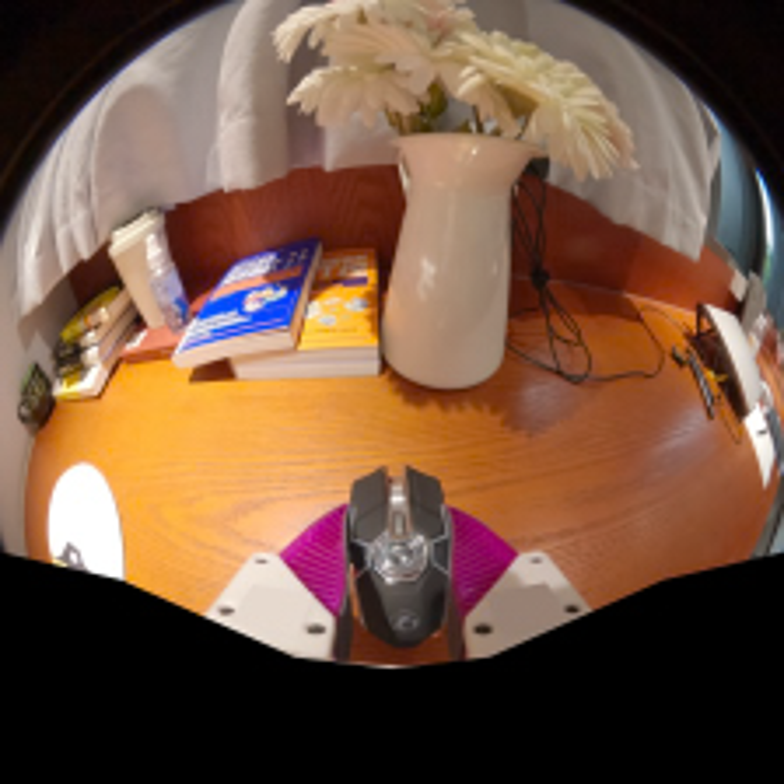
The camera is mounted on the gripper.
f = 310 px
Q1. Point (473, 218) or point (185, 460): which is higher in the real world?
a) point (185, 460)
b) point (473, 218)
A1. b

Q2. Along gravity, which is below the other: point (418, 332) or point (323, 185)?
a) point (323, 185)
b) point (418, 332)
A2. b

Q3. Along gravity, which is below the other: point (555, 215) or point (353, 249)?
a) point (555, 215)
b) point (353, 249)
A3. b

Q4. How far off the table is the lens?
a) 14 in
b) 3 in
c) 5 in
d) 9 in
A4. d

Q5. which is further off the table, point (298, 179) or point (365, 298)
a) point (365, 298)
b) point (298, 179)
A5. b

